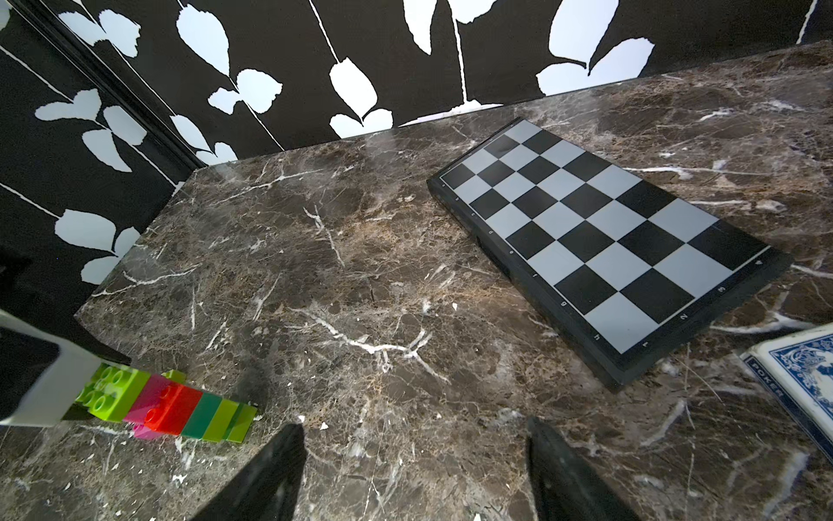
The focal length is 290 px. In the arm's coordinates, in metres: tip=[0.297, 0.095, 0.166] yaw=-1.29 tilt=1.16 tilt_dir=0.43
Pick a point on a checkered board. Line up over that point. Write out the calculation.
Checkered board: pixel (631, 266)
Going straight down, the gripper lands at: (484, 480)
Error right in the image ≈ 0.137 m
Error up in the image ≈ 0.126 m
Image right, in the arm's axes = (cos(yaw), sin(yaw)) = (cos(-1.29), sin(-1.29)) = (0.277, -0.961)
Image up, in the arm's axes = (-sin(yaw), cos(yaw)) = (0.961, 0.277)
Move = error right × image right + error up × image up = 0.137 × (0.277, -0.961) + 0.126 × (0.961, 0.277) = (0.159, -0.097) m
Target = tip + move = (0.297, 0.095) + (0.159, -0.097) = (0.456, -0.002) m
Distance to move = √(0.159² + (-0.097)²) = 0.186 m
Lined up before moving (within 0.02 m)? 0.186 ≥ 0.02, so no
